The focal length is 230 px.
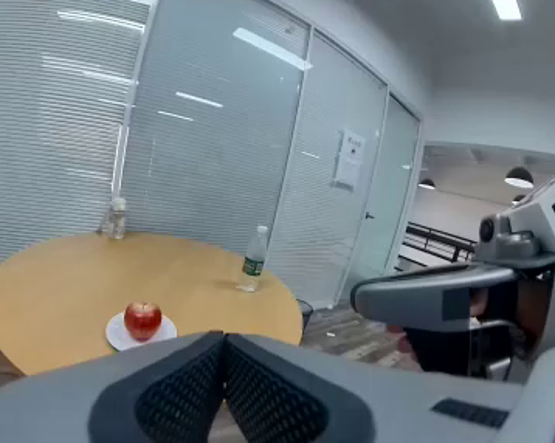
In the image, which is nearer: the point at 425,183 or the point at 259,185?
the point at 259,185

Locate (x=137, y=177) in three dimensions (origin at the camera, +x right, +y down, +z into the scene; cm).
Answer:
(-73.1, -24.2, 107.6)

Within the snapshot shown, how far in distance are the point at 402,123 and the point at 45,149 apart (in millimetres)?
3314

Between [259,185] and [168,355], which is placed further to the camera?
[259,185]

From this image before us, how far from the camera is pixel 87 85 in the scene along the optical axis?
80.8 cm

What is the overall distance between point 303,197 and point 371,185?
3.177ft

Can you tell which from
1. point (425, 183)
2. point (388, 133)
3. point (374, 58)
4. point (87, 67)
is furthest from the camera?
point (425, 183)

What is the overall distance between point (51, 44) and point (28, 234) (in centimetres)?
99.2

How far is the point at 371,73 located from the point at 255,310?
2437 mm

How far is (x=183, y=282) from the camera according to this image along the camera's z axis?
2.245ft

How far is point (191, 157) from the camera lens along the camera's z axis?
4.049ft

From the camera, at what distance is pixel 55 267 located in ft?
1.614

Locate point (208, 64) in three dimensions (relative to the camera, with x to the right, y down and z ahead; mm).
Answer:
(-361, -921, 1166)

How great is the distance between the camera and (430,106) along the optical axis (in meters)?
3.027

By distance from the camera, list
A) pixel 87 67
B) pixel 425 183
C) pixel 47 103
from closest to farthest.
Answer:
pixel 47 103, pixel 87 67, pixel 425 183

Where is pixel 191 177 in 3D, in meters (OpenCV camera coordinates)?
(-0.486, -0.259, 1.262)

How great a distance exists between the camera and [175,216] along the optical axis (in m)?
1.253

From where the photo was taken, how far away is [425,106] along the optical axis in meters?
2.930

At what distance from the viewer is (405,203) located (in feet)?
9.891

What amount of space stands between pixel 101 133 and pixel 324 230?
1.816m

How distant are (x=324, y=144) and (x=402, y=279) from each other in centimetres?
186.5

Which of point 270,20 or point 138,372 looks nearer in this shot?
point 138,372

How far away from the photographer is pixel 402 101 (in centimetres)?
250.2
